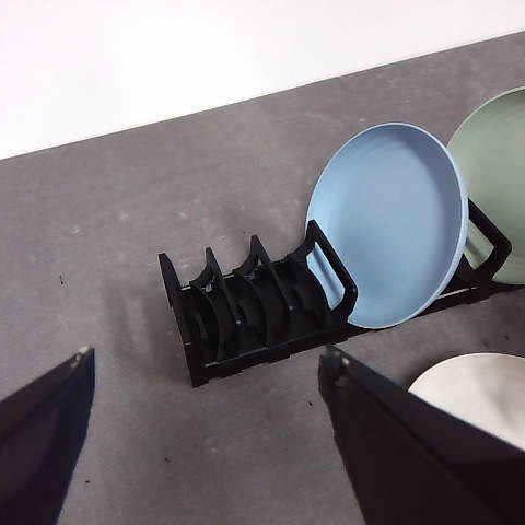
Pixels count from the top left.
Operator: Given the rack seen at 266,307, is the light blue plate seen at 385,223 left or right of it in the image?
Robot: Right.
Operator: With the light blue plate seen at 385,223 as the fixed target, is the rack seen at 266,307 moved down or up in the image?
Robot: Up.
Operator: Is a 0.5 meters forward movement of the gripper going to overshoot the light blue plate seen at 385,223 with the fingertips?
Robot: Yes.
